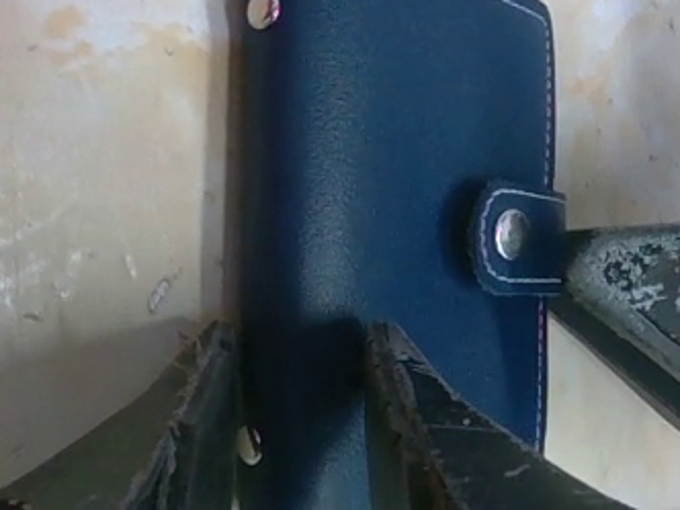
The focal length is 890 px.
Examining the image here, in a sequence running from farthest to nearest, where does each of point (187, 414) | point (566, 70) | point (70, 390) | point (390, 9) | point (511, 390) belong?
point (566, 70), point (511, 390), point (390, 9), point (70, 390), point (187, 414)

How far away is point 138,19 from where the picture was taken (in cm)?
14.1

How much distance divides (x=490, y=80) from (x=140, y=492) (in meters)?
0.12

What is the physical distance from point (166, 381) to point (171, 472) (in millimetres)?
30

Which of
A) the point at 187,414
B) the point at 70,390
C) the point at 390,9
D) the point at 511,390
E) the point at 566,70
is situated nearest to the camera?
the point at 187,414

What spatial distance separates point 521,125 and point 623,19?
0.08 meters

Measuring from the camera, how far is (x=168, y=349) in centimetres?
14.6

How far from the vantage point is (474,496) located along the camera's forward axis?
0.09 m

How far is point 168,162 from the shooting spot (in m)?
0.14

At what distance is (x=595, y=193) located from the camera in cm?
23.6

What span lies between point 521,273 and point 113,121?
0.09 meters

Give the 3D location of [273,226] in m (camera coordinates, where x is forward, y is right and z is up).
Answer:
(0.146, -0.011, 0.005)

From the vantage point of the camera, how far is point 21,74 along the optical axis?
0.13 meters

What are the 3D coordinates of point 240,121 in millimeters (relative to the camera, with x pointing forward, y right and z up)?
(155, -18, 24)

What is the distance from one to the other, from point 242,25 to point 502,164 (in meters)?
0.06

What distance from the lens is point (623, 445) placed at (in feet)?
0.82

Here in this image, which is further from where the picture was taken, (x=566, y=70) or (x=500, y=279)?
(x=566, y=70)

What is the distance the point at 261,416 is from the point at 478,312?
0.165ft

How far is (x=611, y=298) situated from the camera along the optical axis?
0.541 ft

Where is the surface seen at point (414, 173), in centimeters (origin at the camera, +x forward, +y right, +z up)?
(16.1, 1.3, 1.5)

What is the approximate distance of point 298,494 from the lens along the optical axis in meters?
0.15

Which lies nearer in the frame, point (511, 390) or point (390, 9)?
point (390, 9)
